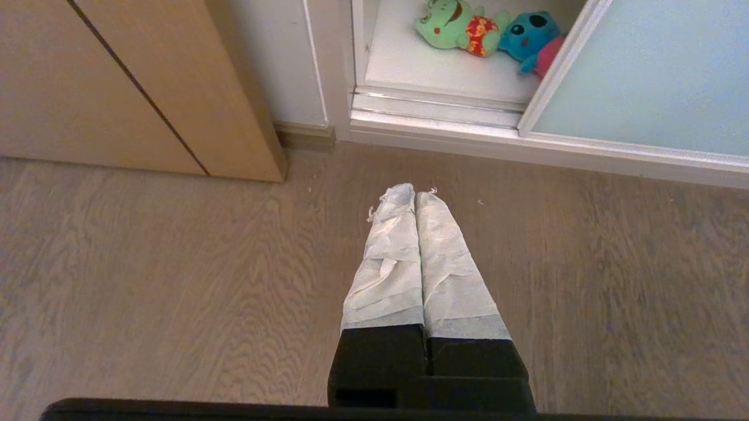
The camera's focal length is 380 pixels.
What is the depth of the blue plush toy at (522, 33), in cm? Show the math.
Actual span ≈ 9.2 cm
Endpoints: (509, 23), (542, 48)
Span in pixels = √((542 - 509)² + (48 - 23)²) = 41 px
Depth = focal length · actual span / span in pixels = 380 · 9.2 / 41 = 85.3 cm
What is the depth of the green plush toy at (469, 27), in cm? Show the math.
Actual span ≈ 17.7 cm
Endpoints: (421, 18), (501, 34)
Span in pixels = √((501 - 421)² + (34 - 18)²) = 82 px
Depth = focal length · actual span / span in pixels = 380 · 17.7 / 82 = 82.0 cm
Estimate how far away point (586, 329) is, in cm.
72.0
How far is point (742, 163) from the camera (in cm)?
78.7
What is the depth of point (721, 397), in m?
0.676
